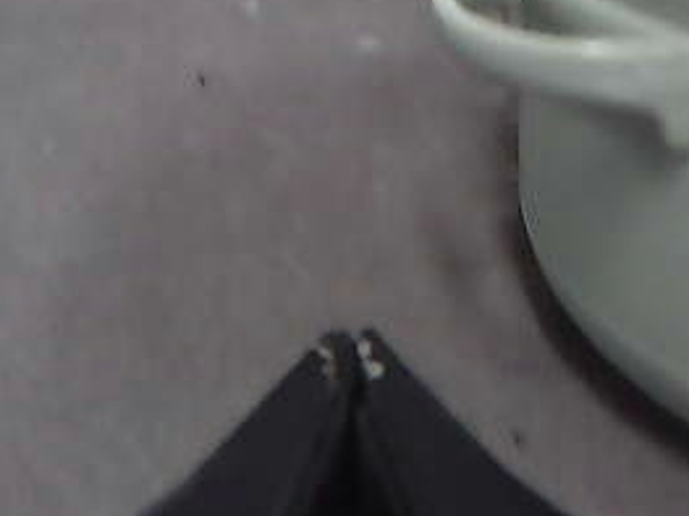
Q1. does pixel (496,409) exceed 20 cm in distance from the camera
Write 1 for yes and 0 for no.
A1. 1

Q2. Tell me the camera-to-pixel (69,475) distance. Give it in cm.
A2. 32.2

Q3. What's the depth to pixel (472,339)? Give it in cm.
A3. 35.1

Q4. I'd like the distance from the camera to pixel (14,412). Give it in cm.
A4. 34.6

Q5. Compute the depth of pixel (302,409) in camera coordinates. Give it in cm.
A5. 11.1

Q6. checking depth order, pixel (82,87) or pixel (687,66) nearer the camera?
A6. pixel (687,66)

